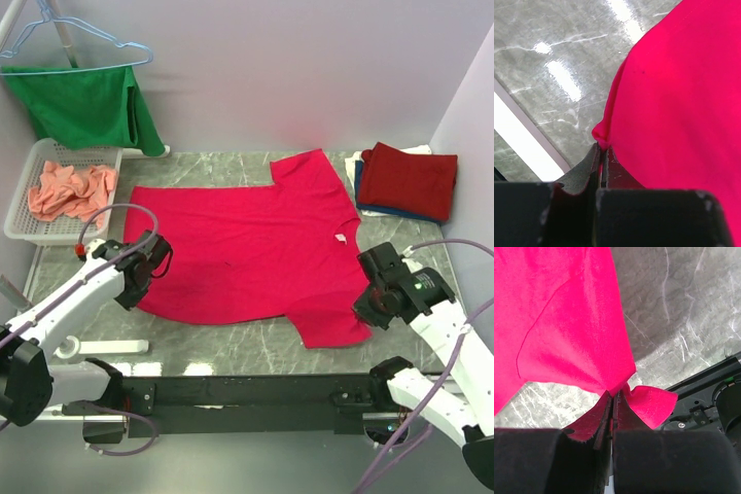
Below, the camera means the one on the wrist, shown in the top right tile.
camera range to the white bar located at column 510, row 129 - 21.0 cm
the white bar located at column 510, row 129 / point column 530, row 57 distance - 7.8 cm
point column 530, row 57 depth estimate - 20.8 cm
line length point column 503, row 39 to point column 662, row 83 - 17.0 cm
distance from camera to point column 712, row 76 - 20.6 cm
